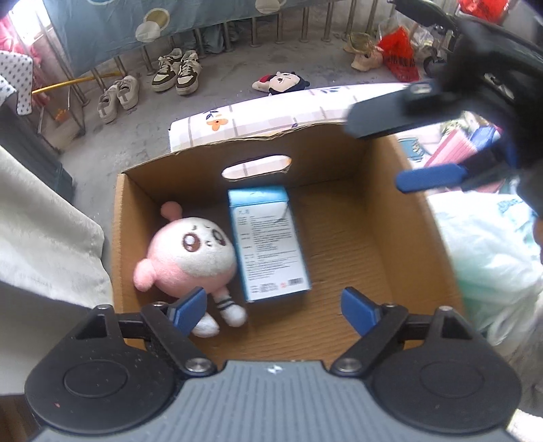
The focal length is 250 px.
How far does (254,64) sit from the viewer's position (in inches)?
42.97

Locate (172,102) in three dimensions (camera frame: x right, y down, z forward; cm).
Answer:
(-46.8, -60.4, 101.3)

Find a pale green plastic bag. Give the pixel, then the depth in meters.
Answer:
(489, 258), 0.164 meters

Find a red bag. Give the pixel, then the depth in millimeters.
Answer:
(399, 56), 975 millimeters

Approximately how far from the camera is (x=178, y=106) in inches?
39.41

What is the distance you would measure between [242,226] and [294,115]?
214mm

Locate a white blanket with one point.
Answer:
(44, 231)

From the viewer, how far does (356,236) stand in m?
0.305

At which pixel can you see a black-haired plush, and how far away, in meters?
(285,83), 0.886 meters

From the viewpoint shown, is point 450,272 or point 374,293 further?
point 374,293

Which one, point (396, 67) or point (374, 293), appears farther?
point (396, 67)

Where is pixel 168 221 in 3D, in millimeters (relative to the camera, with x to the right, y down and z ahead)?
(-128, -13, 292)

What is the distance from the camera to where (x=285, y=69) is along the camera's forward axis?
1.070 meters

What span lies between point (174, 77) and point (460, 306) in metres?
1.330

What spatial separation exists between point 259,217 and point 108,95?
4.111ft

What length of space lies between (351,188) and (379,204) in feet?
0.196

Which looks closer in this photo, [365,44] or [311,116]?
[311,116]

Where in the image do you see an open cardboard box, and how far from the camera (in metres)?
[400, 221], 0.237 metres

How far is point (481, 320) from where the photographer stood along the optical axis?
0.169 meters

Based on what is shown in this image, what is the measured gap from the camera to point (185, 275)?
0.213 meters

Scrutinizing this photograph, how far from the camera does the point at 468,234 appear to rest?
0.185m

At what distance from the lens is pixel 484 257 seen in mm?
168
